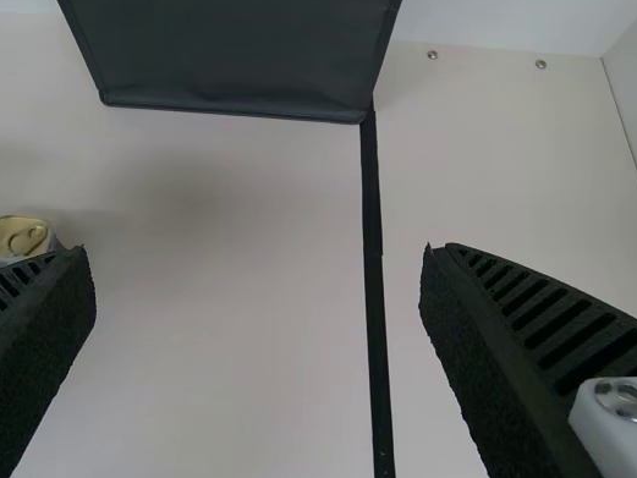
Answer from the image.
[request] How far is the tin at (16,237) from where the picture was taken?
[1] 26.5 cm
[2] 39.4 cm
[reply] [2]
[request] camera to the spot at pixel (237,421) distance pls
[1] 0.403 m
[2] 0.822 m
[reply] [1]
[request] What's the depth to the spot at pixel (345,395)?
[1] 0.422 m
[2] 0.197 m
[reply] [1]
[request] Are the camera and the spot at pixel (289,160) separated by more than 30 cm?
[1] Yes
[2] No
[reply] [1]
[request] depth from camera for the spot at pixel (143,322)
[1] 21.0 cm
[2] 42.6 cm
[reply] [2]
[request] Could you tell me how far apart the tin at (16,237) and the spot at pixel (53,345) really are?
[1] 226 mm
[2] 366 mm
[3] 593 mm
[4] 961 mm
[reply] [2]
